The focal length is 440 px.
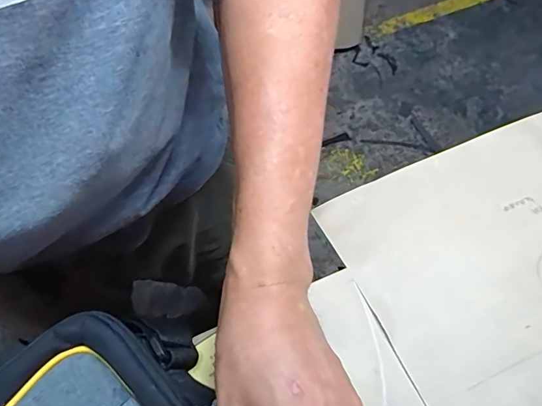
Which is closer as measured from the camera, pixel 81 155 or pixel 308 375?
pixel 308 375

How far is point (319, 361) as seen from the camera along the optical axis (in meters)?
0.219

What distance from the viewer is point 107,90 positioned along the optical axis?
243mm

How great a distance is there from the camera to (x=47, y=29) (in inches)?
8.37

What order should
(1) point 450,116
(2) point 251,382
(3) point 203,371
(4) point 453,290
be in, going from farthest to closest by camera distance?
(1) point 450,116 > (4) point 453,290 > (3) point 203,371 > (2) point 251,382

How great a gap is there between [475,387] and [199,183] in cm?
31.2

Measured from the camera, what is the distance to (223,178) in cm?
51.6

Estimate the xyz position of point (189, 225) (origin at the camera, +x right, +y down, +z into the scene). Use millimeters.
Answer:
(-95, 29, 517)

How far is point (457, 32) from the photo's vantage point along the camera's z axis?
180.9 cm

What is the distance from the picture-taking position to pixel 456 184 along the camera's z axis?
1.245 ft

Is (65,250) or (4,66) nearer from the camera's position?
(4,66)

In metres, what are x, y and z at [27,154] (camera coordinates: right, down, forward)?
(-0.135, -0.026, 0.246)

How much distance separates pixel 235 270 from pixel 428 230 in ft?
0.636

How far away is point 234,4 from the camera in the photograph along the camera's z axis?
264 mm

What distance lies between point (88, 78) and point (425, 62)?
67.06 inches

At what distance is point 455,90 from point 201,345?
1.617 meters

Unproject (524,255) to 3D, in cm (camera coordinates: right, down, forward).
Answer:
(19.5, 4.2, 34.1)

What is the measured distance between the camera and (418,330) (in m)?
0.309

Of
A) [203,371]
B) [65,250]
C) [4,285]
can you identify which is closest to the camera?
[203,371]

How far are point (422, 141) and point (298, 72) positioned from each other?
139.3 cm

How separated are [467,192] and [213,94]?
0.807 ft

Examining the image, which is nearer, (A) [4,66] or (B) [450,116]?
(A) [4,66]

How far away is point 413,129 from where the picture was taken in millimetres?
1551
